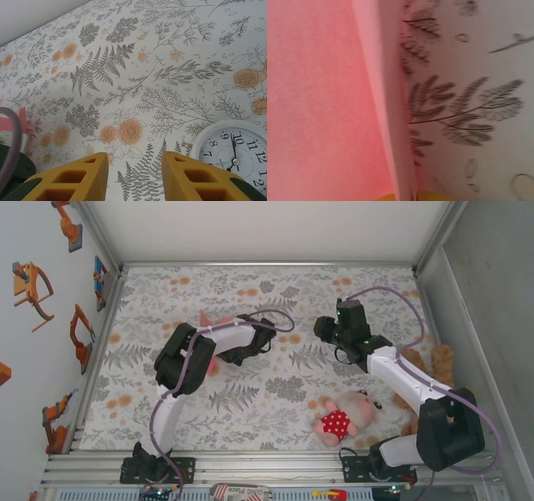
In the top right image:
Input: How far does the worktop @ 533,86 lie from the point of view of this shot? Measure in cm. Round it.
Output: 6 centimetres
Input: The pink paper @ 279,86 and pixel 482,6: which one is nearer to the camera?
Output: pixel 482,6
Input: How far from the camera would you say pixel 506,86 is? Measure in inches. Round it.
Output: 3 inches
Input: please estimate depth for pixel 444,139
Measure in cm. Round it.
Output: 9 centimetres
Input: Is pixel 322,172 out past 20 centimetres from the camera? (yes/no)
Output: no
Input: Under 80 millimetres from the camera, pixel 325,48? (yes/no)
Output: no
